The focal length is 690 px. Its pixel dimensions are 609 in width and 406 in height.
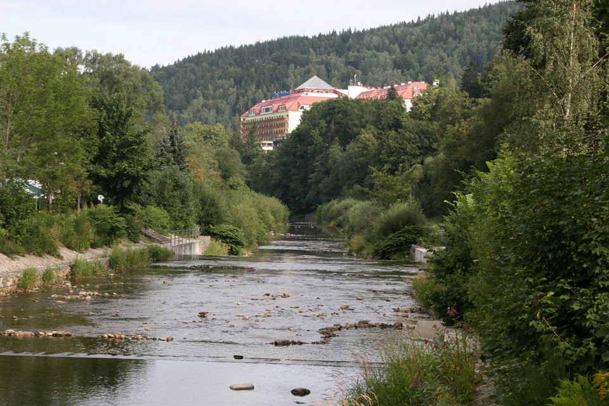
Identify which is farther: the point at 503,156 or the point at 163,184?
the point at 163,184

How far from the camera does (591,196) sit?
7.49 m

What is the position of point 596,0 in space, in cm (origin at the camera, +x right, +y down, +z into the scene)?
(1423, -987, 3366)

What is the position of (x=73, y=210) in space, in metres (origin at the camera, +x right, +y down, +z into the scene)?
(-13.98, 0.44, 41.91)

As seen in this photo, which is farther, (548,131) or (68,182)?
(68,182)

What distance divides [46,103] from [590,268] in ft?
104

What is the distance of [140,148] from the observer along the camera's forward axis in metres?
43.9

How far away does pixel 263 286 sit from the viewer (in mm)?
28781

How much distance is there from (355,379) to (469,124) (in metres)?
60.5

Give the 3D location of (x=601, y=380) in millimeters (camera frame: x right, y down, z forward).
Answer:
(2848, 1699, 6621)

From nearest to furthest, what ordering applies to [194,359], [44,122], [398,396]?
[398,396], [194,359], [44,122]

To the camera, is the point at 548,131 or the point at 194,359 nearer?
the point at 194,359

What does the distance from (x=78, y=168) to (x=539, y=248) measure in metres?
33.7

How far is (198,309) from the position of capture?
71.1 ft

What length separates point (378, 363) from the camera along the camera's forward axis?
1203 centimetres

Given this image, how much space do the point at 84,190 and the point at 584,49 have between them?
28.2 meters

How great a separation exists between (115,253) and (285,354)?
20.1m

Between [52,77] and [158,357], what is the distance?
948 inches

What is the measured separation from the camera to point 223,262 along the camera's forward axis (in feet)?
137

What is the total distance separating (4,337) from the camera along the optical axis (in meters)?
15.8

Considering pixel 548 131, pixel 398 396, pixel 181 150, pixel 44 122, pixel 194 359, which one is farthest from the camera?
pixel 181 150

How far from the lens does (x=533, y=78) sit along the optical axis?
33.3m

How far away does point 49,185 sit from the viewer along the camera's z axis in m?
37.3
